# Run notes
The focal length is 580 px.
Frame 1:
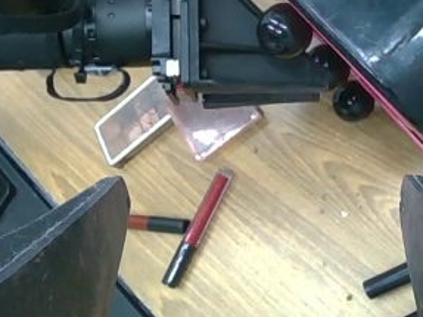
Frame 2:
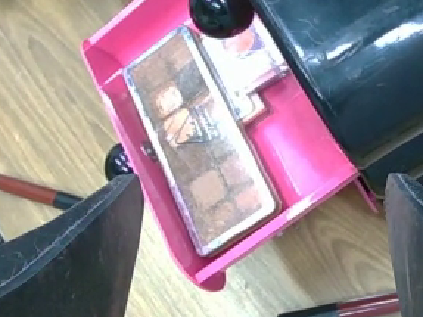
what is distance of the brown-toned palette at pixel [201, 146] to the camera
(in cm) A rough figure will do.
Approximately 32 cm.
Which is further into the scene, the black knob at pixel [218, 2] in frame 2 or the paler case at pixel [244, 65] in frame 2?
The paler case.
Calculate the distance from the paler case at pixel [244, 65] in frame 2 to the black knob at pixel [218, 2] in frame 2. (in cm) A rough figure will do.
Approximately 8 cm.
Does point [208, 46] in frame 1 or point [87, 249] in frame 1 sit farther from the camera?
Point [208, 46] in frame 1.
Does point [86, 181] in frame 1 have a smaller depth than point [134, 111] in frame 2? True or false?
False.
